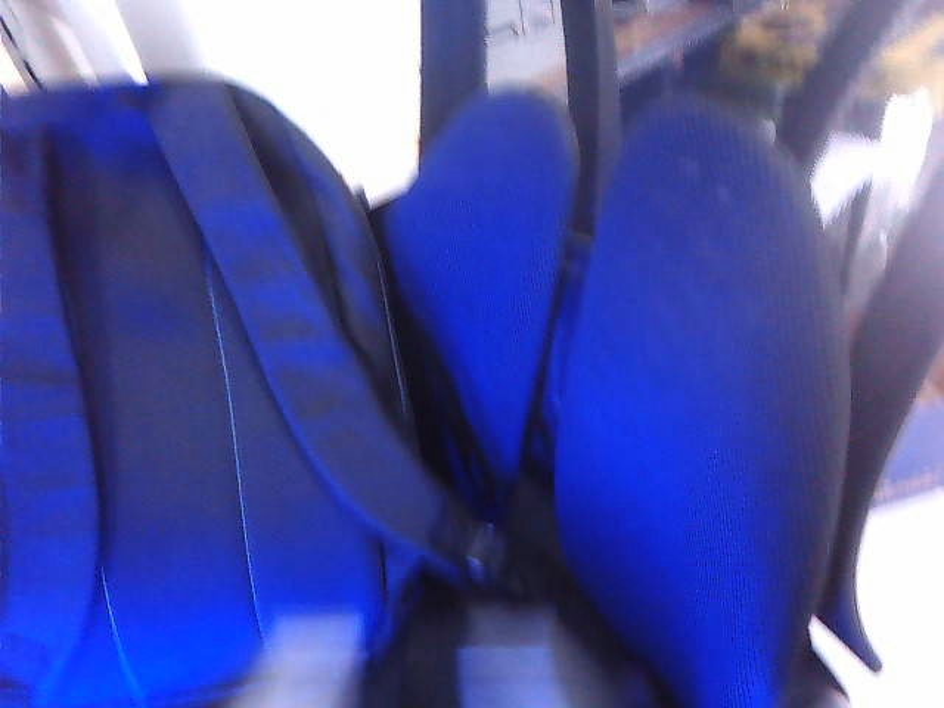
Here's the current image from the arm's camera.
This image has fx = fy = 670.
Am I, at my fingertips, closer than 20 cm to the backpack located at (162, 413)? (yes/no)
no
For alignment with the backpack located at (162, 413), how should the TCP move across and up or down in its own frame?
22.0 cm to the left and 20.1 cm down
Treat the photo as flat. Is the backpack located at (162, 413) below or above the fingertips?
above
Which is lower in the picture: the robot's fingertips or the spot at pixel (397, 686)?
the spot at pixel (397, 686)
